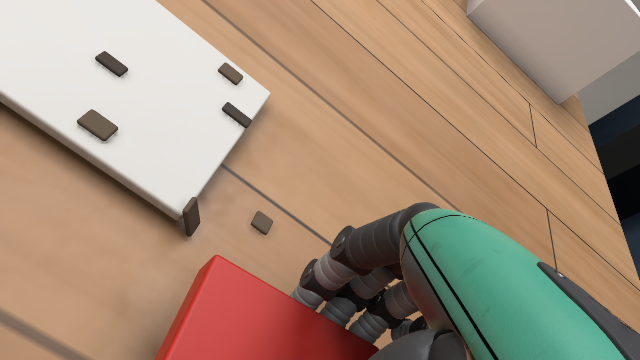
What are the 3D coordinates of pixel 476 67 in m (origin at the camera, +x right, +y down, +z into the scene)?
(0.236, -0.170, 0.663)

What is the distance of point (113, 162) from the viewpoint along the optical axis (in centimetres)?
21.5

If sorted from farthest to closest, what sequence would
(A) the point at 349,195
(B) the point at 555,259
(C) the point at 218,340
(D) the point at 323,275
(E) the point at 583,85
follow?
(E) the point at 583,85 > (B) the point at 555,259 > (A) the point at 349,195 > (D) the point at 323,275 > (C) the point at 218,340

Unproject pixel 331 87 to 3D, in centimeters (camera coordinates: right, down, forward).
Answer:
(1.0, -8.2, 39.2)

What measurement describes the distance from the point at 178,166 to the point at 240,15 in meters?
0.18

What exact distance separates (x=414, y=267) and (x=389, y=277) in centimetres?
8.0

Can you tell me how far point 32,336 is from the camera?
17.0 centimetres

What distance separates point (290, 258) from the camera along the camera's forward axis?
26.4 centimetres

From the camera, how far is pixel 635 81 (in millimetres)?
1578

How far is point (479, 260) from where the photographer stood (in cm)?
10.3

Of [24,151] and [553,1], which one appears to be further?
[553,1]

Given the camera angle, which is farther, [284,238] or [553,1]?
[553,1]

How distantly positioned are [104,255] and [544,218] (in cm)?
48.4

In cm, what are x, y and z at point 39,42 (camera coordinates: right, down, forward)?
(-14.3, -7.0, 22.5)

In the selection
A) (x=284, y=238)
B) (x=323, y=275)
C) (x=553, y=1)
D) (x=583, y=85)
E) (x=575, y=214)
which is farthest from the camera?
(x=583, y=85)

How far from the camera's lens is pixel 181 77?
10.70 inches

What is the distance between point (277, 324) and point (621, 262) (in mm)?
600

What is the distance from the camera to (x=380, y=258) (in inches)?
6.23

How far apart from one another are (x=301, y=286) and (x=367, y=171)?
17.9 cm

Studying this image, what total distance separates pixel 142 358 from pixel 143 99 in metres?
0.14

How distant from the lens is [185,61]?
0.28m

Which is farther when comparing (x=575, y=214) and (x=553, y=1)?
(x=553, y=1)

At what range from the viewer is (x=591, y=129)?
2012 millimetres
